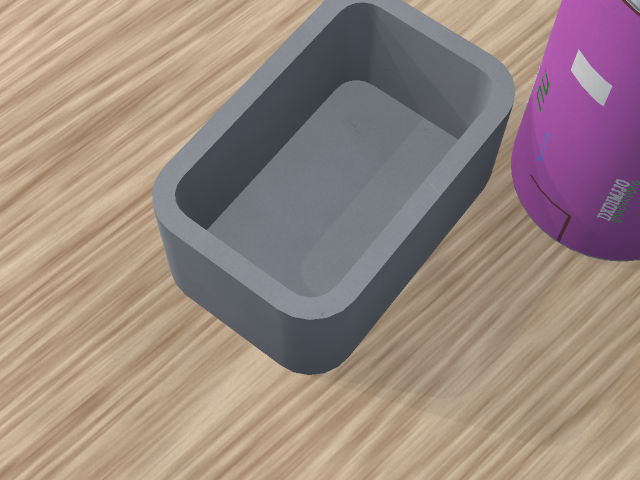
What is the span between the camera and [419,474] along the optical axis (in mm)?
319

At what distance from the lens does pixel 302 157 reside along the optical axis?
1.189 feet

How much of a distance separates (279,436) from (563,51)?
0.139 m

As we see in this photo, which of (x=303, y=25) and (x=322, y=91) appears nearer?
(x=303, y=25)

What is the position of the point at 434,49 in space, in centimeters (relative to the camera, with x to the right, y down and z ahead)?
(3.6, -5.9, 33.6)

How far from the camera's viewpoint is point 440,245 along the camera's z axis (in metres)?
0.352

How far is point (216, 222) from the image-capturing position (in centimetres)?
35.1

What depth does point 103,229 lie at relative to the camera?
1.158ft

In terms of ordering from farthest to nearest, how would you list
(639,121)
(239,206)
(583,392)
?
(239,206) → (583,392) → (639,121)

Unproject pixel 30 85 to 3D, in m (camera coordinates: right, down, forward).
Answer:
(-0.101, -0.054, 0.377)

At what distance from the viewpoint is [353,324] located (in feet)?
1.021

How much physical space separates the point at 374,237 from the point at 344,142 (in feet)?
0.122

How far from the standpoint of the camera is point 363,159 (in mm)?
363

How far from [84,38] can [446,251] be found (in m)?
0.151

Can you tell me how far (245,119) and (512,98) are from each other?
0.080 metres

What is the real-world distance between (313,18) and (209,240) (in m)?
0.082

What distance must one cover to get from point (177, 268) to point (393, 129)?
9.2 centimetres

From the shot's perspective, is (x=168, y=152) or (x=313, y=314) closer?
(x=313, y=314)

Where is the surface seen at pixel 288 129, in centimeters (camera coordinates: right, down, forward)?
(-1.0, -3.7, 35.9)

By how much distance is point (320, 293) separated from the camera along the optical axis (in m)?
0.341

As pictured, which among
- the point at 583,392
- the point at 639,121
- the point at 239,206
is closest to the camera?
the point at 639,121

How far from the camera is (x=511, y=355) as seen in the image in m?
0.336

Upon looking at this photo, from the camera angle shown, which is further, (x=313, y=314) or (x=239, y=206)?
(x=239, y=206)
